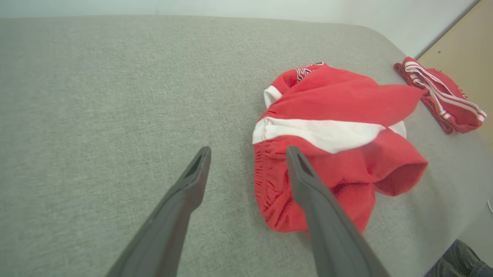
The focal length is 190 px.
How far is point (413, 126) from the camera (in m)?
0.292
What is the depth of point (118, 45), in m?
0.221
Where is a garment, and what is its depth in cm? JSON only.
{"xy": [339, 142], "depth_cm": 15.2}
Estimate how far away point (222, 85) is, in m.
0.227
